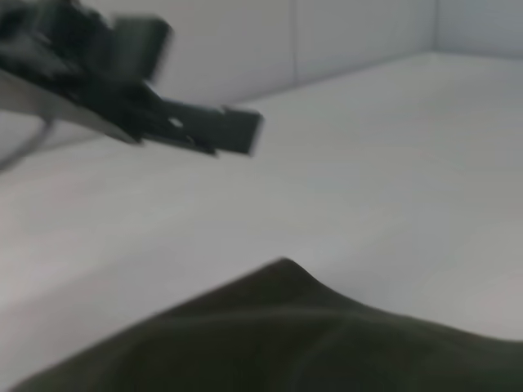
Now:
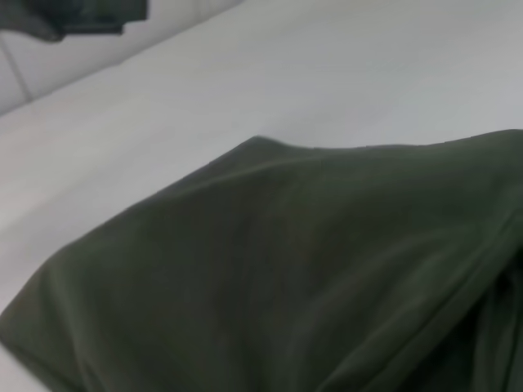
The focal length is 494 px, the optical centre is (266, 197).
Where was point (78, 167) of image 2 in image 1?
[148, 241]
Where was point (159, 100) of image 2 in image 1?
[252, 173]
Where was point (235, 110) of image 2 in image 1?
[335, 217]
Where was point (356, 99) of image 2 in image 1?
[490, 253]
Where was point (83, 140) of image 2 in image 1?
[162, 202]
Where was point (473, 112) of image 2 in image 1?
out of view
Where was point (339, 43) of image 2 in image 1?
[469, 159]
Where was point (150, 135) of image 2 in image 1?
[233, 221]
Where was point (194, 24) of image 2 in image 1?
[306, 86]
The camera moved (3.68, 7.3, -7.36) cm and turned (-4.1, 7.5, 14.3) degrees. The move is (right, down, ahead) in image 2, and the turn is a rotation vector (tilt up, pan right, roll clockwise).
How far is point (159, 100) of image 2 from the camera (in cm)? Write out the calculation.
In image 1: (252, 173)
Lens distortion: small
With the camera's turn undone = (252, 173) rotated by (4.1, -7.5, -14.3) degrees = (177, 150)
Parallax in y = 150 - 100 = 50 px
Pixels from centre = 150 - 197 = -47 px
Depth = (focal length · move down - pixels from centre · move ahead) / parallax = (494 · 7.3 - (-47) · (-7.36)) / 50 = (3606.2 - 345.92) / 50 = 3260.28 / 50 = 65.2 cm
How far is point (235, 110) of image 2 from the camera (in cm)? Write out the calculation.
In image 1: (335, 217)
Lens distortion: small
With the camera's turn undone = (335, 217) rotated by (4.1, -7.5, -14.3) degrees = (269, 172)
Parallax in y = 172 - 110 = 62 px
Pixels from centre = 172 - 197 = -25 px
Depth = (focal length · move down - pixels from centre · move ahead) / parallax = (494 · 7.3 - (-25) · (-7.36)) / 62 = (3606.2 - 184) / 62 = 3422.2 / 62 = 55.2 cm
